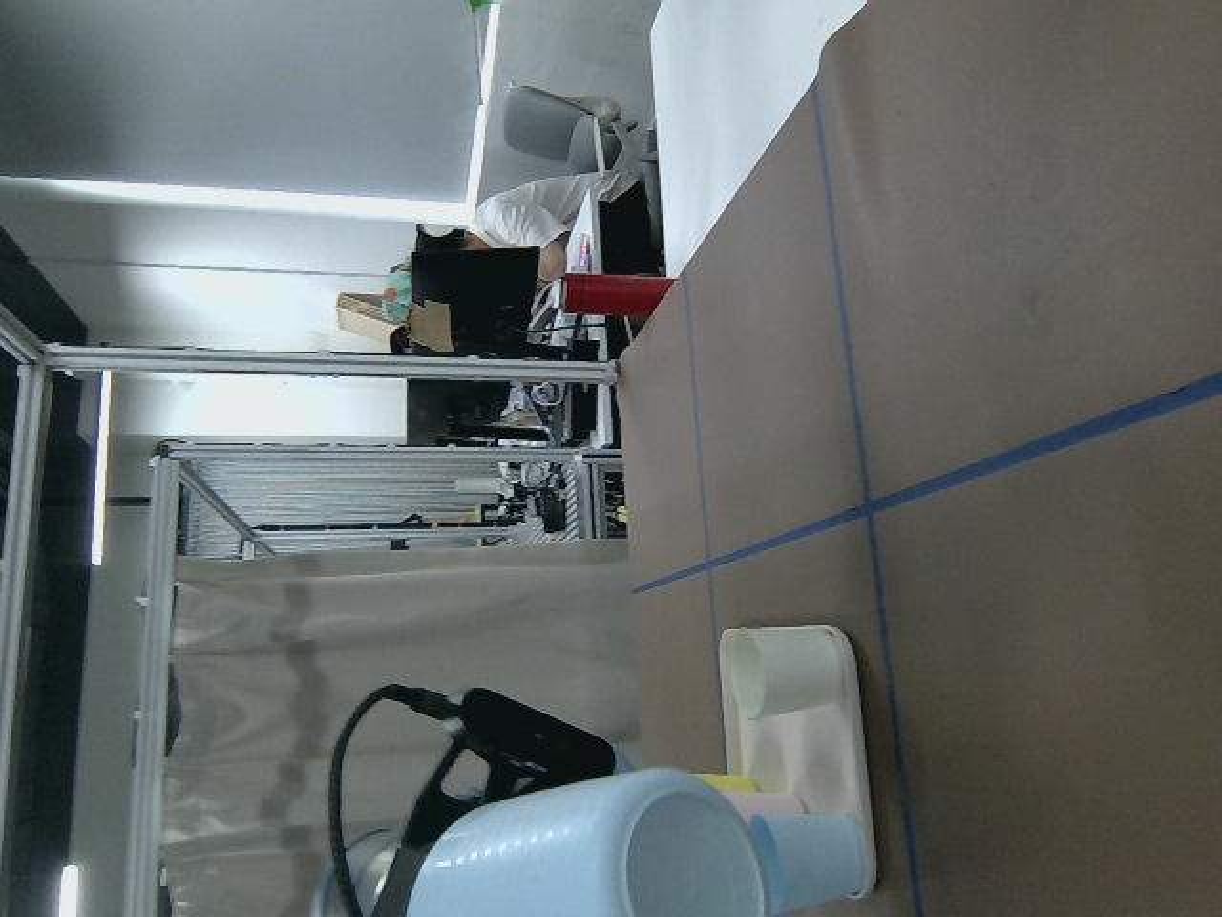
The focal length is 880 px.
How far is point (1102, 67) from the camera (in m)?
0.47
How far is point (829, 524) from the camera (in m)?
0.79
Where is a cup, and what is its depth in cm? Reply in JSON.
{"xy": [787, 669], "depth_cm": 76.2}
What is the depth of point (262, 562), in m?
1.92
